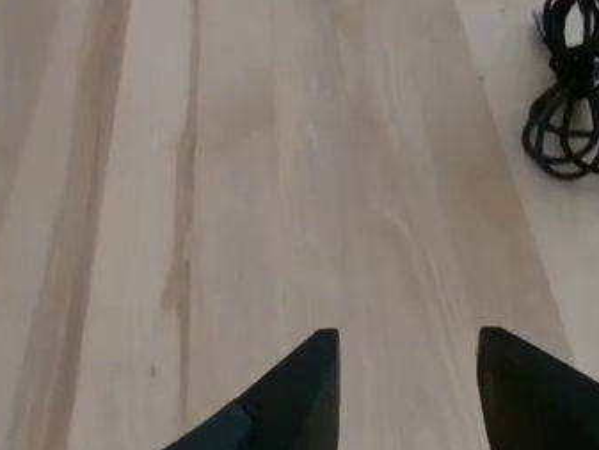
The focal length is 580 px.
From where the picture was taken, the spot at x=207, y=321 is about 10.9 inches away.
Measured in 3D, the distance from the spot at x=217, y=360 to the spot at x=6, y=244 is 4.8 inches.
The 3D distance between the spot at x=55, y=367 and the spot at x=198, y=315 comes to 2.6 inches.
